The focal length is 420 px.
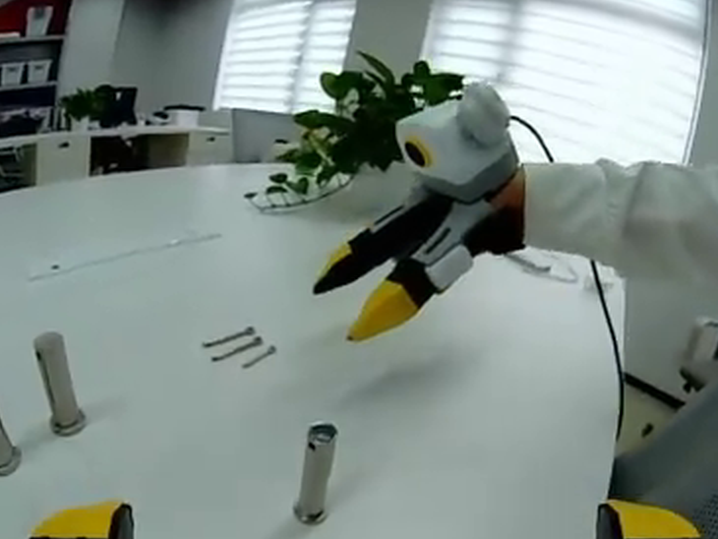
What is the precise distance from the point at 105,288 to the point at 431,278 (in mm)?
341

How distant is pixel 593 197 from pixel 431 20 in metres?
2.710

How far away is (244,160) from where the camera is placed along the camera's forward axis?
1.666 m

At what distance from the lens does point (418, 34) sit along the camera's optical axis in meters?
2.486

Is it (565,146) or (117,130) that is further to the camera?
(117,130)

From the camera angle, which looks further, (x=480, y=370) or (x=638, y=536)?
(x=480, y=370)

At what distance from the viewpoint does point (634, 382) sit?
1974 millimetres

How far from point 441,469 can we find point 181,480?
165 millimetres

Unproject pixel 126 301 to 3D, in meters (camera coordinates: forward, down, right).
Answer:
(0.371, 0.026, -0.233)

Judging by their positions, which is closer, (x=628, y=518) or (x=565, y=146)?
(x=628, y=518)

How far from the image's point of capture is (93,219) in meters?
0.598

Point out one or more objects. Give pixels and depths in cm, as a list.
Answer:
- lone pin [317, 473]: 18.0 cm
- potted plant [360, 124]: 83.5 cm

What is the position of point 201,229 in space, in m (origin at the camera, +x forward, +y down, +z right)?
(0.623, -0.069, -0.247)

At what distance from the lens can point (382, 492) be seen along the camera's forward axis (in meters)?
0.221

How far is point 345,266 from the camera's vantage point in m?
0.325

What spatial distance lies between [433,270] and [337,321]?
0.525 ft

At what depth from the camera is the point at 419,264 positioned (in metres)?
0.287

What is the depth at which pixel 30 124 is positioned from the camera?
2.475 meters
